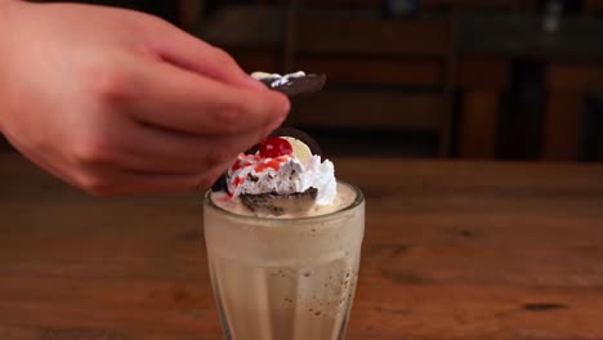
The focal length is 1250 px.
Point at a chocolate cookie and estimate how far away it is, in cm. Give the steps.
Position in the image: (280, 202)
Edge pixels: (244, 204), (315, 200)
Span in the image = sqrt((315 - 244)^2 + (204 - 200)^2) = 71 px
Actual span ≈ 3.7 cm
Depth = focal length * actual span / span in the image = 1250 * 3.7 / 71 = 65.1 cm
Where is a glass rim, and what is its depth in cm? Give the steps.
Position in the image: (290, 219)
Edge pixels: (205, 206), (363, 201)
Span in the image = sqrt((363 - 205)^2 + (206 - 201)^2) = 158 px
Actual span ≈ 8.6 cm
Depth = focal length * actual span / span in the image = 1250 * 8.6 / 158 = 68.0 cm
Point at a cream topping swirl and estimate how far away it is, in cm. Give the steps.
Position in the image: (282, 177)
Edge pixels: (228, 174), (335, 180)
Span in the image = sqrt((335 - 228)^2 + (180 - 174)^2) = 107 px
Actual span ≈ 5.6 cm
Depth = focal length * actual span / span in the image = 1250 * 5.6 / 107 = 65.4 cm
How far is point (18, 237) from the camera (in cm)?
82.1
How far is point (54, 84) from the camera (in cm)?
49.0
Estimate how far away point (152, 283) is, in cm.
75.4
